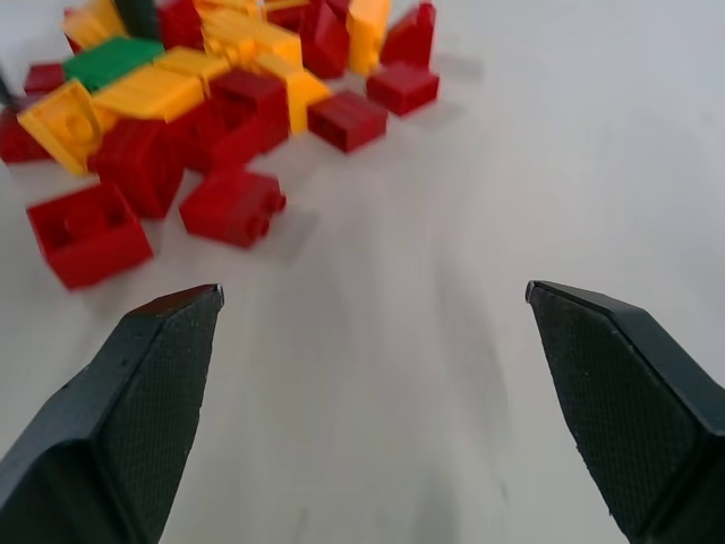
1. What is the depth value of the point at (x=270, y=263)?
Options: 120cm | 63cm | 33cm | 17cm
17cm
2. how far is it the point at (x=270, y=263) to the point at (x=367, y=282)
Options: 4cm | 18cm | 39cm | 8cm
4cm
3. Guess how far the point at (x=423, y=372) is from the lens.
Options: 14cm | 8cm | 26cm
14cm
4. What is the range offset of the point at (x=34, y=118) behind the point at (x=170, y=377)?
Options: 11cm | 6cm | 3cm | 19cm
11cm
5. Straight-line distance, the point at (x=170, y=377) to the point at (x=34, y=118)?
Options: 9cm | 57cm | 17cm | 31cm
17cm
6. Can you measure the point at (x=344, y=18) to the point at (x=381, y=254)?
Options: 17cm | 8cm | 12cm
17cm
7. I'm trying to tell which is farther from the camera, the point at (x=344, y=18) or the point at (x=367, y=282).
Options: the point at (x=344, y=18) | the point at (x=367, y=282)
the point at (x=344, y=18)
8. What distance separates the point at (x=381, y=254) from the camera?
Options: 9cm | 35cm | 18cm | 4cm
18cm
